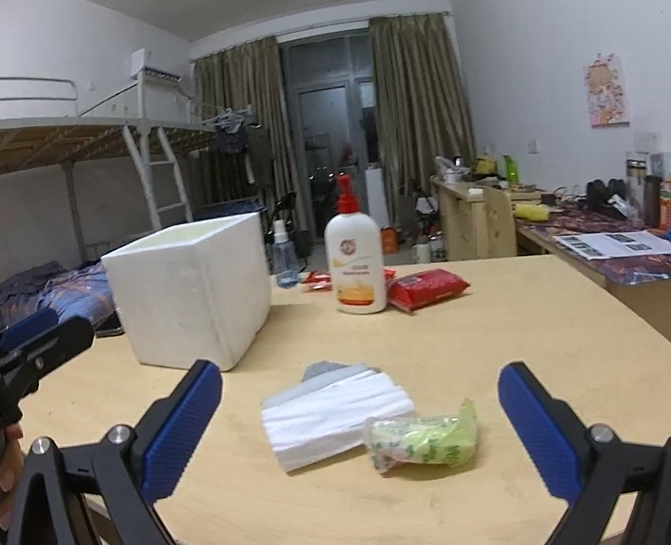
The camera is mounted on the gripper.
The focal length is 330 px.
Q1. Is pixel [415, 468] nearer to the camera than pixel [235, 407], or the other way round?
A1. Pixel [415, 468]

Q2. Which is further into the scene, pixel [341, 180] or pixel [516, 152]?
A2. Pixel [516, 152]

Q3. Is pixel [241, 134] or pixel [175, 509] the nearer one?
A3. Pixel [175, 509]

